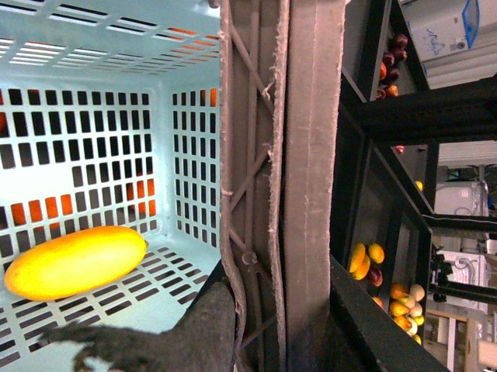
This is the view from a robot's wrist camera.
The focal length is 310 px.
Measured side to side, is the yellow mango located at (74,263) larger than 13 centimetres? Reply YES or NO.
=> NO
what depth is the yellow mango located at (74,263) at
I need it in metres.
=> 0.281 metres
